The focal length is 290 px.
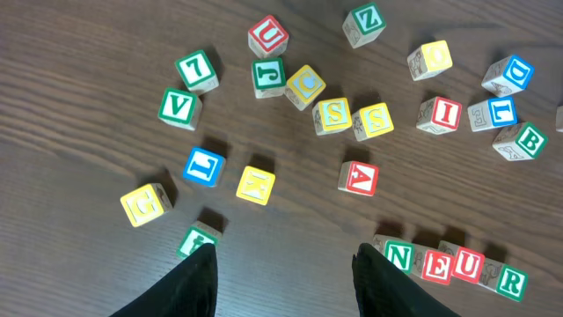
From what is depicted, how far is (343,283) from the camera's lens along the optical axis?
0.985 ft

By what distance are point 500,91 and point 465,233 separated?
16.9 centimetres

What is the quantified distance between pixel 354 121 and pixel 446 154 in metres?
0.117

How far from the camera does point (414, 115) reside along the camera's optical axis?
1.062 feet

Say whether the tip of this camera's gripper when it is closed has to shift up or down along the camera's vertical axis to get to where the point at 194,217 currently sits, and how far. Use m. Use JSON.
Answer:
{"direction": "down", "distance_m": 0.025}

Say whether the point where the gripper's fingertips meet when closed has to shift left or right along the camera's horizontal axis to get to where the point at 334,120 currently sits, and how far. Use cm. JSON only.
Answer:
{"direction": "right", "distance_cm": 5.1}

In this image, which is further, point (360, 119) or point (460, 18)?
point (460, 18)

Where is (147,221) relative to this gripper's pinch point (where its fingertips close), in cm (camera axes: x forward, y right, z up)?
(16.1, -12.2, -2.3)

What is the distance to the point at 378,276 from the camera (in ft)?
0.236

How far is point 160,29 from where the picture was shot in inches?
11.84

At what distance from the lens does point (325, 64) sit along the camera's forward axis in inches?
12.48

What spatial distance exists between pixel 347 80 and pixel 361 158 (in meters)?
0.088

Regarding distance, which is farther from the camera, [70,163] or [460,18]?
[460,18]

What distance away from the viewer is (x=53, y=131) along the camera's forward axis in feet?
0.923

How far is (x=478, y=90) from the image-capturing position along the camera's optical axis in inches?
13.18

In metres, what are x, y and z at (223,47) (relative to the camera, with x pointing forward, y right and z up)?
(0.306, -0.064, 0.120)

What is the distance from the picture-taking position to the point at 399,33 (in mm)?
330

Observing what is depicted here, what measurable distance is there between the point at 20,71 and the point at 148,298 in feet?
1.125

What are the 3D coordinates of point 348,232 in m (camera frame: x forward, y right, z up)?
(0.305, 0.070, -0.079)

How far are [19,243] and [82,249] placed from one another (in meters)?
0.057

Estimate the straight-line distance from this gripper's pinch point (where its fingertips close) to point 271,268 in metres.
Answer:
0.214

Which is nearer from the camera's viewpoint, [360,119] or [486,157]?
[360,119]

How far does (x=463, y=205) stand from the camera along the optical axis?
1.054ft

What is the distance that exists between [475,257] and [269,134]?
0.805 feet

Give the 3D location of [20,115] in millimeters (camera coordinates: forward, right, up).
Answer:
(280, -260, 42)
